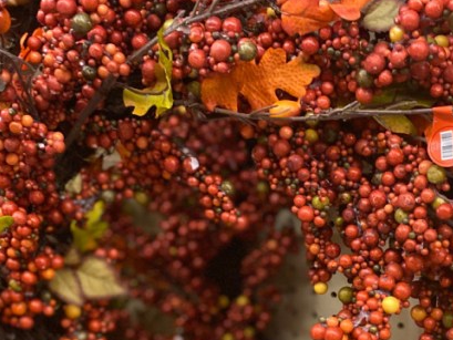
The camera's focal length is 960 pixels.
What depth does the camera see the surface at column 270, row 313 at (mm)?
752 mm.

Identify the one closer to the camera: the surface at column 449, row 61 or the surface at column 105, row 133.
The surface at column 449, row 61.

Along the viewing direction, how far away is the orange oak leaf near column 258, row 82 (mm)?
510 mm.

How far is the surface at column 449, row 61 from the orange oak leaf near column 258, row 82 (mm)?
99 mm.

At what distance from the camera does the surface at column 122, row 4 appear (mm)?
515 mm.

